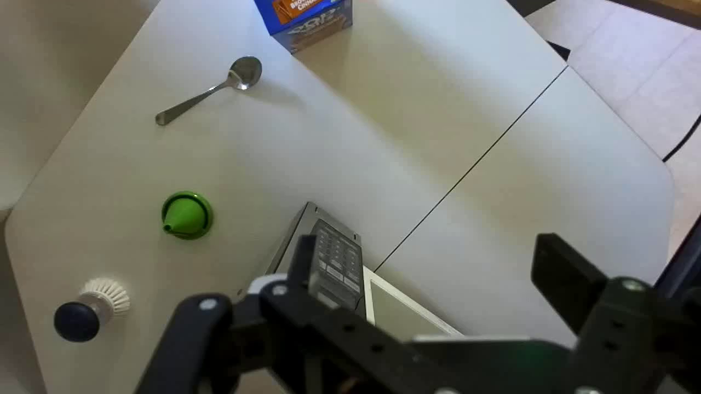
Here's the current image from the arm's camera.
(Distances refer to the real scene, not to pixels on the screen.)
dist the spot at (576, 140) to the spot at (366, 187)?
29.9 centimetres

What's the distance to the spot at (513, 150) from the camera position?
56.3 centimetres

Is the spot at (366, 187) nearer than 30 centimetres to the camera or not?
No

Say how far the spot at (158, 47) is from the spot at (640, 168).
68.1 centimetres

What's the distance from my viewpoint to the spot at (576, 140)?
55.9 centimetres

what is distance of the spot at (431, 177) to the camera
57.0 centimetres

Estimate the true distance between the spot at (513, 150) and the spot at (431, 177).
12.0 centimetres

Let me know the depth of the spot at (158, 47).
53.1 centimetres

